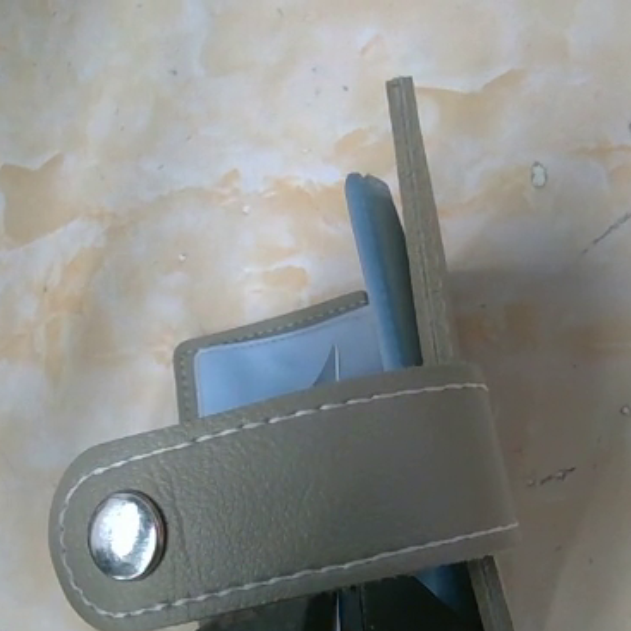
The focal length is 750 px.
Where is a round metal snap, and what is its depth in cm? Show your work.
Position in the image: (126, 528)
Edges: (126, 492), (126, 580)
Apparent span = 580 - 492 = 88 px
Real span ~ 1.0 cm
Depth = focal length * real span / apparent span = 750 * 1.0 / 88 = 8.5 cm
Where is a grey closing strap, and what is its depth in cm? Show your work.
Position in the image: (327, 489)
Edges: (52, 548), (497, 450)
Apparent span = sqrt((497 - 52)**2 + (548 - 450)**2) = 456 px
Real span ~ 5.4 cm
Depth = focal length * real span / apparent span = 750 * 5.4 / 456 = 8.9 cm
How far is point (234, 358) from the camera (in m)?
0.198
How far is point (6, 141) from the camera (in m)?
0.250
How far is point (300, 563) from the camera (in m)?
0.087
